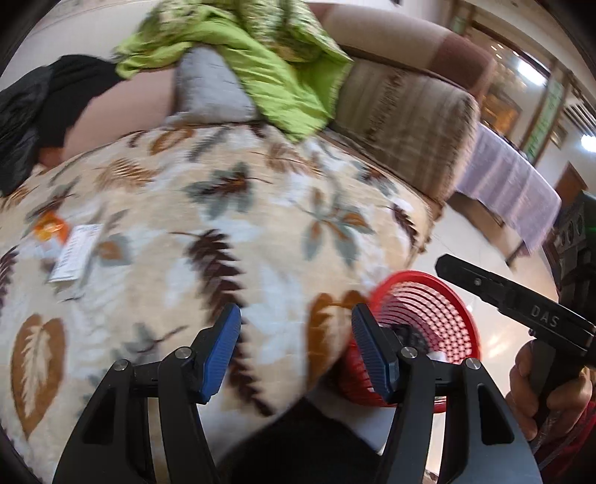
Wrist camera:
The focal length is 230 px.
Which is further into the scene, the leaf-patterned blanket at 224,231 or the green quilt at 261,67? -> the green quilt
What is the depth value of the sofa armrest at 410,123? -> 19.5 inches
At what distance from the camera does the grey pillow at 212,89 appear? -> 18.6 inches
